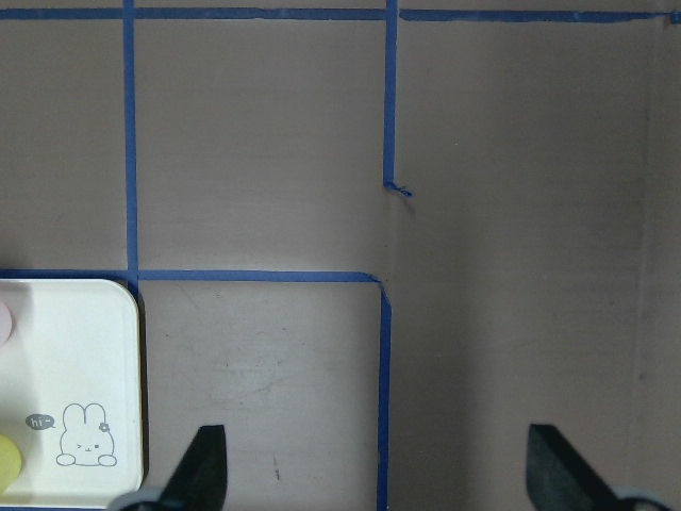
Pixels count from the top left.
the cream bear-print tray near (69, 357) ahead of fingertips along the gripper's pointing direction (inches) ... 12
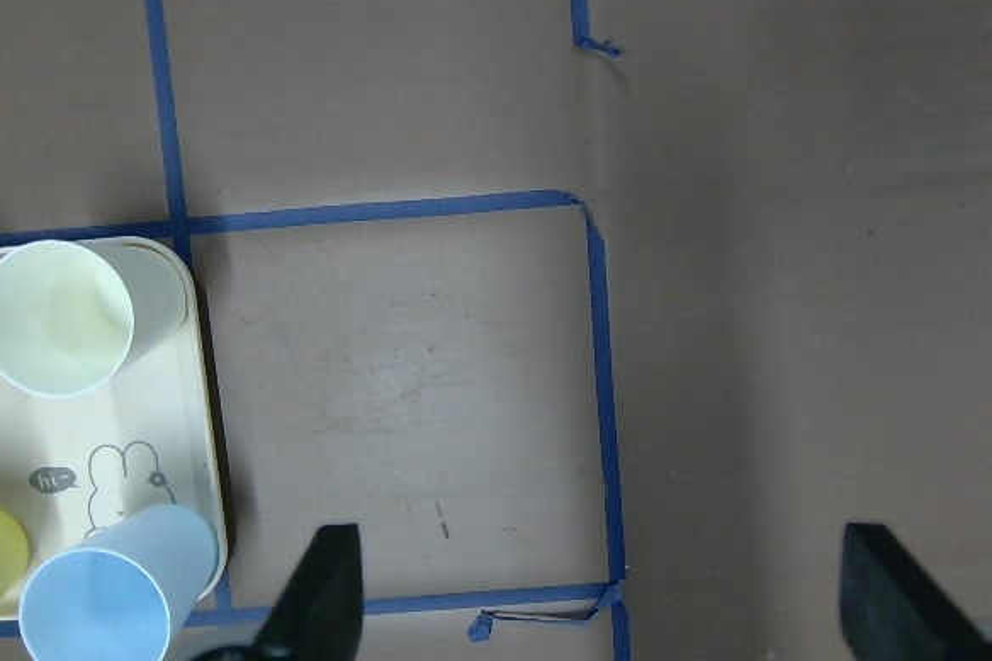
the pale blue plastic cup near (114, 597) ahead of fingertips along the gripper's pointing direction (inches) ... 11
